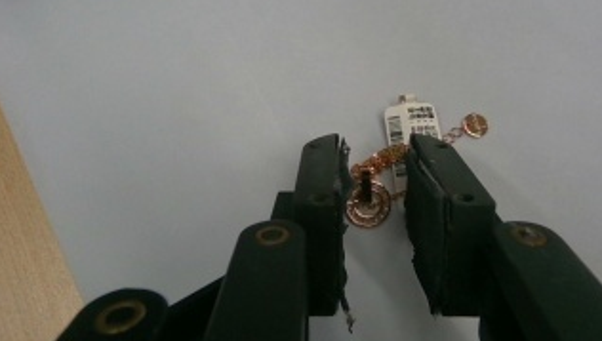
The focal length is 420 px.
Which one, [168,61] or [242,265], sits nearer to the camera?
[242,265]

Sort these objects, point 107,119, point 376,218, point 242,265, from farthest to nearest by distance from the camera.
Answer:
point 107,119, point 376,218, point 242,265

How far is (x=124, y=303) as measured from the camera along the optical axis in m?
0.06

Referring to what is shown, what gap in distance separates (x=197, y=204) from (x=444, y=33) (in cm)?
9.2

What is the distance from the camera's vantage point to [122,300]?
60 millimetres

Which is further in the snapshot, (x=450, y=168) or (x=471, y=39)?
(x=471, y=39)

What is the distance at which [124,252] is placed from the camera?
119 mm

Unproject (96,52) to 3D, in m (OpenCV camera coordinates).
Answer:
(-0.066, -0.039, 0.139)

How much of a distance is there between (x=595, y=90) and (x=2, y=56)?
0.19m

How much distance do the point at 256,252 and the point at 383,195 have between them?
43 mm

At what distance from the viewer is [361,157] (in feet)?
0.38

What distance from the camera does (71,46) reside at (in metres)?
0.14

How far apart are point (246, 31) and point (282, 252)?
0.09m

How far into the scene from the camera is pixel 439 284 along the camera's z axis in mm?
73

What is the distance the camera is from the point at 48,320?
0.439 feet

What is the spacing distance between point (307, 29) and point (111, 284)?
0.308 feet

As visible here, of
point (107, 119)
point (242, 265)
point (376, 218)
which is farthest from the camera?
point (107, 119)

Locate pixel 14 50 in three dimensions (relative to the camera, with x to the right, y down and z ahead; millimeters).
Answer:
(-94, -40, 142)

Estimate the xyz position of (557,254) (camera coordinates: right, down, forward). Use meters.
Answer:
(0.039, 0.013, 0.059)

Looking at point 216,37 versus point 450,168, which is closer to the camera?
point 450,168

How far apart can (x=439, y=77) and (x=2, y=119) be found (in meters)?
0.15

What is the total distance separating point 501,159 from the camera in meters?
0.11

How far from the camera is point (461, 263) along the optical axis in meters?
0.07
